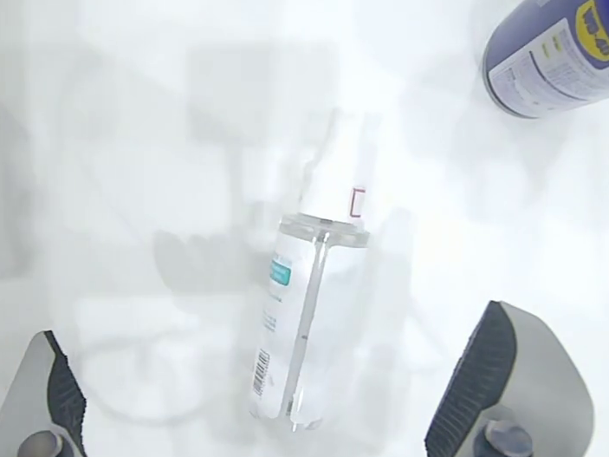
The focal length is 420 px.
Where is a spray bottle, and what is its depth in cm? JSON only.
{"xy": [317, 265], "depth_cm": 16.8}
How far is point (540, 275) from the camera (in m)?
0.198
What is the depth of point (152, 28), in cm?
19.0
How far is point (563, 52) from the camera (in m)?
0.119
